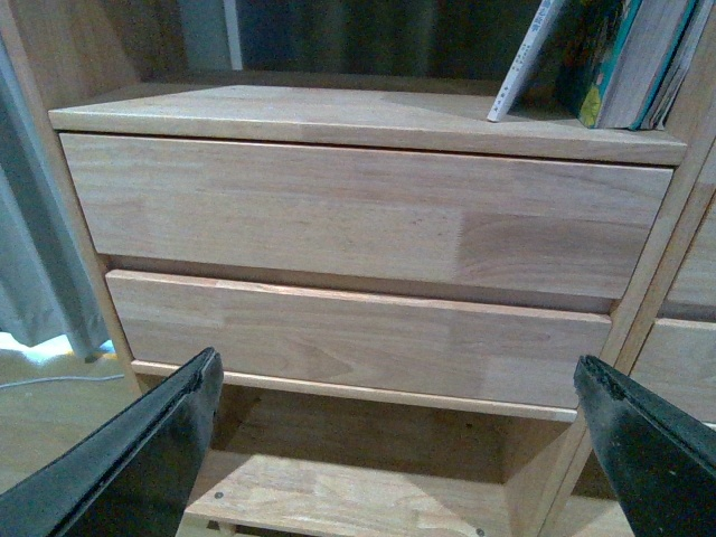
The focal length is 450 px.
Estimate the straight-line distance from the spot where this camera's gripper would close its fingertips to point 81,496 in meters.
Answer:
0.06

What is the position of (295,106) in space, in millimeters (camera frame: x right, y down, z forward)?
(-61, -167, 442)

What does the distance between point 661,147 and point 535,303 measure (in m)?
0.18

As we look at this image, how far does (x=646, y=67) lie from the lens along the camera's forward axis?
14.22 inches

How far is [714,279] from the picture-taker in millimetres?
411

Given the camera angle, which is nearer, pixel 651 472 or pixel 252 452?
pixel 651 472

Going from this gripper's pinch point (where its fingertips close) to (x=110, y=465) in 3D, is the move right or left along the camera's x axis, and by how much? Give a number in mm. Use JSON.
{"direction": "left", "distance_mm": 45}

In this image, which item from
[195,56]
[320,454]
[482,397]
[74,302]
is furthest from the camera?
[74,302]

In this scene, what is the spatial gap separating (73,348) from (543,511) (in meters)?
1.16

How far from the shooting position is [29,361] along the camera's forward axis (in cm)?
119.5

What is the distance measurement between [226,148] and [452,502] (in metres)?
0.69

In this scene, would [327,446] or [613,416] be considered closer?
[613,416]

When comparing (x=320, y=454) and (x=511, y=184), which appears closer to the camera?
(x=511, y=184)

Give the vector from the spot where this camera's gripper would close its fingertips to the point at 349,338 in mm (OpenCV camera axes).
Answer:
(-18, 50, 401)

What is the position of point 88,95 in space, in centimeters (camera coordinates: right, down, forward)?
(-28.2, -18.8, 46.4)

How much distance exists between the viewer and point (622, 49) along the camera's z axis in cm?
35.5

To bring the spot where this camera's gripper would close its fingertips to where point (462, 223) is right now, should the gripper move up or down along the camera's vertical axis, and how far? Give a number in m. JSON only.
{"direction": "up", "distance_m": 0.069}

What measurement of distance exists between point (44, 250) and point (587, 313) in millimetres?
1084

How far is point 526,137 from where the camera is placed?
0.37 meters

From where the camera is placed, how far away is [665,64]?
1.167 feet

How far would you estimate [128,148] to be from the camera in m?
0.42

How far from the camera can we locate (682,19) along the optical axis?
338mm

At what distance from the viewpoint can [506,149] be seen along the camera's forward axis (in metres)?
0.37

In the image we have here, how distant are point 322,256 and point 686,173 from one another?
1.064 ft

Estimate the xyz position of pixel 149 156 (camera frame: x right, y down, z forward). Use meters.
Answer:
(-0.196, -0.112, 0.419)

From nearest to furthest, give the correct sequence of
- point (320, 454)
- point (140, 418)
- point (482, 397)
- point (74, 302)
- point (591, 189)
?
point (140, 418) < point (591, 189) < point (482, 397) < point (320, 454) < point (74, 302)

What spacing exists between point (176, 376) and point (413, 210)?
34.3 centimetres
